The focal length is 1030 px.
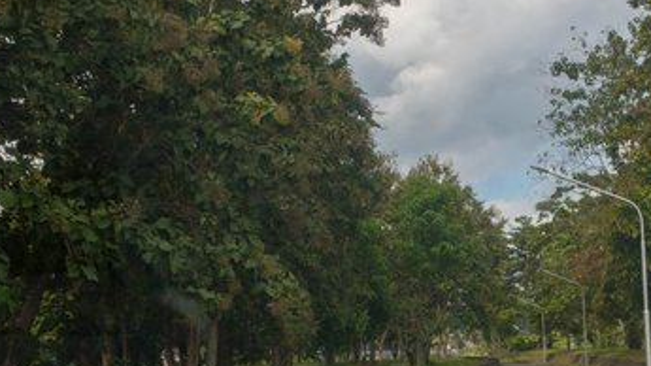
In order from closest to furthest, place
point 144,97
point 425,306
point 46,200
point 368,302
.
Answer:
point 46,200 < point 144,97 < point 368,302 < point 425,306

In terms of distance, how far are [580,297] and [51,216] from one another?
53.8 m

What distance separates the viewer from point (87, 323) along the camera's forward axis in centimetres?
2279

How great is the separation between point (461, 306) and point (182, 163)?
53139 millimetres

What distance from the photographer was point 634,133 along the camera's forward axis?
2813 centimetres

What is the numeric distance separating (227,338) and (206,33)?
1216 inches

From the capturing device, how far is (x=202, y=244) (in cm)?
1384

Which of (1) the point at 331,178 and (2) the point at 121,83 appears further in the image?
(1) the point at 331,178

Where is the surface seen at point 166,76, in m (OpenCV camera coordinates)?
(-1.89, -1.29, 12.71)

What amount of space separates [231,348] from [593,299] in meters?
17.3

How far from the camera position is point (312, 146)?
22.3m

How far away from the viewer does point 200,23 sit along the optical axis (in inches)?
513

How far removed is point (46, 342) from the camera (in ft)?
84.3

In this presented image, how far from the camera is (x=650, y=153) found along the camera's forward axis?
2554 centimetres

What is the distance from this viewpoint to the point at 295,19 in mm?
22969

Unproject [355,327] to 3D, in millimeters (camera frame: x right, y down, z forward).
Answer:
(1275, 5949, 42858)

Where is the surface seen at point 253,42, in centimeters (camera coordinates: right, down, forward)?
(-95, -189, 1400)

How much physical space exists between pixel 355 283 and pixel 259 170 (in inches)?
714

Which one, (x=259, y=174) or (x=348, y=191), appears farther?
(x=348, y=191)

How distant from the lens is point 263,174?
48.3 ft

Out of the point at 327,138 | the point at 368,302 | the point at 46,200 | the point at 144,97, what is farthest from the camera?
the point at 368,302

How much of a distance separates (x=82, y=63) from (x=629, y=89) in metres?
20.9

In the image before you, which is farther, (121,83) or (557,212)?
(557,212)
